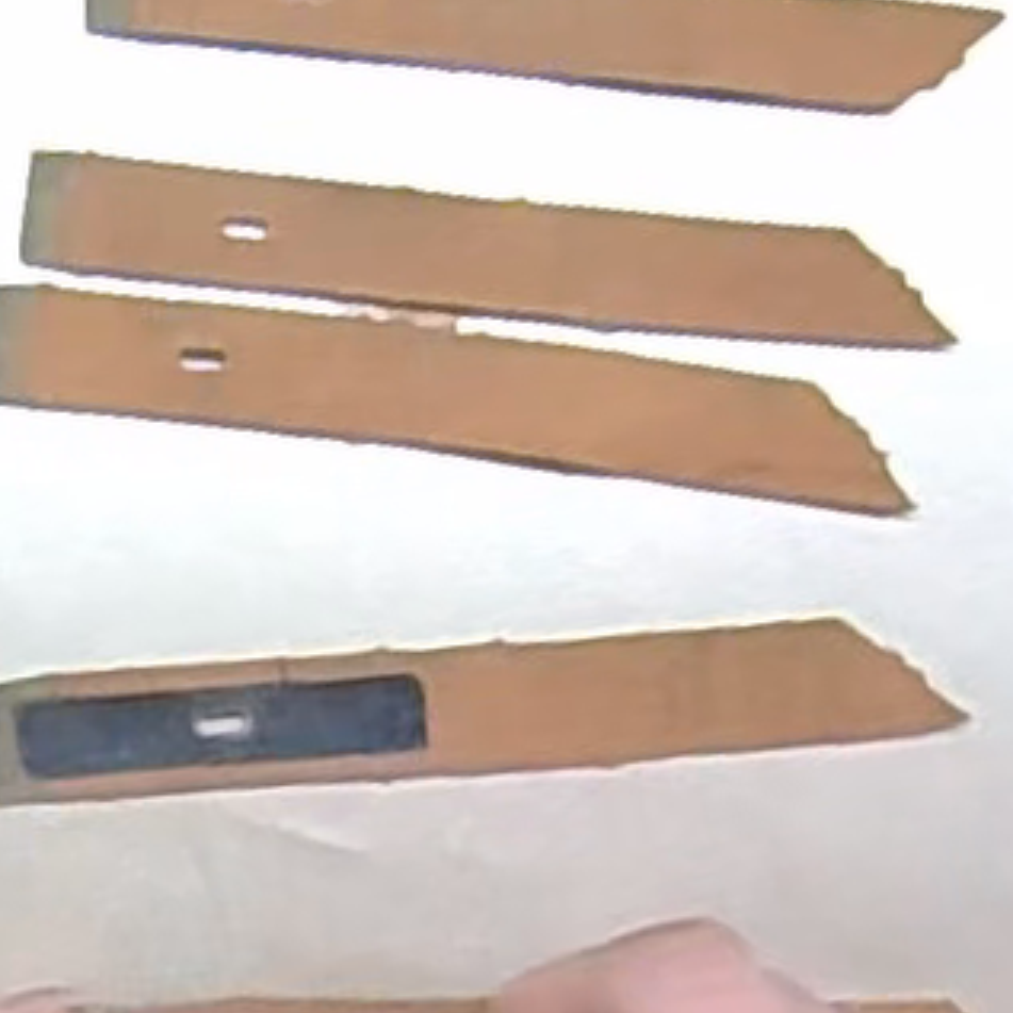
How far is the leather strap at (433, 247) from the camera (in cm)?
28.7
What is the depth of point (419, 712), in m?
0.28
